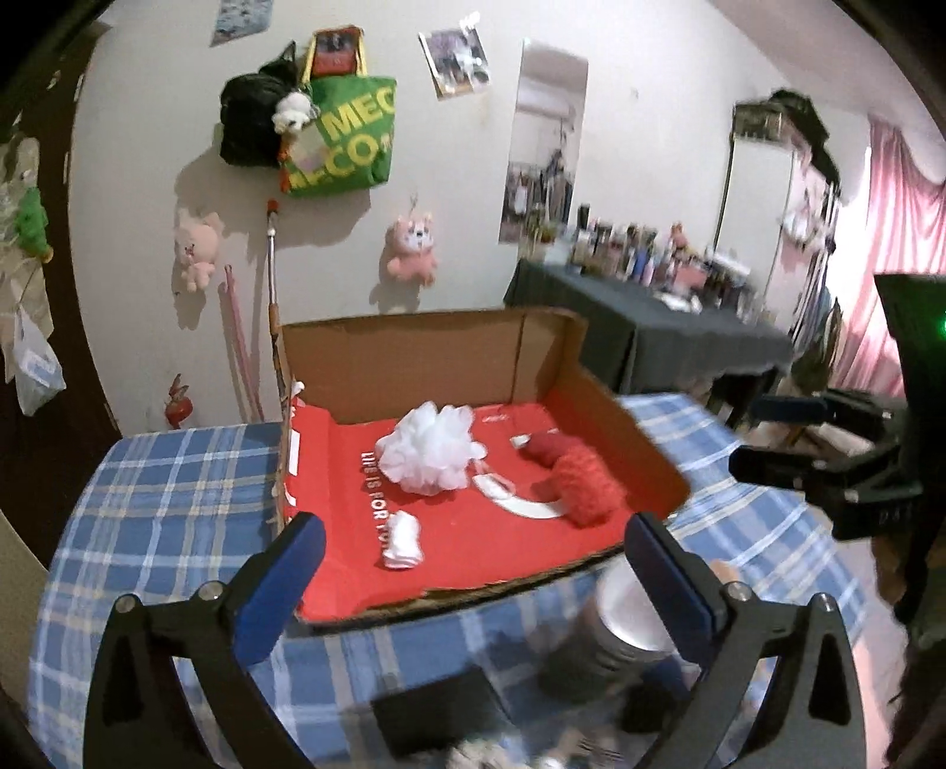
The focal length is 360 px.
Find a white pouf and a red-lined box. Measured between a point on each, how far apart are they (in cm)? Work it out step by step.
White pouf: pixel (426, 451), depth ≈ 32.6 cm
Red-lined box: pixel (413, 361), depth ≈ 41.6 cm
Offset across the image ≈ 9.8 cm
Depth offset = 41.6 − 32.6 = 9.0 cm
Straight-line distance = √(offset across the image² + depth offset²) = √(9.8² + 9.0²) = 13.3 cm
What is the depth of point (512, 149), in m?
1.063
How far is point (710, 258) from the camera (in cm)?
145.6
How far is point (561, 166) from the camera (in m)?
1.148
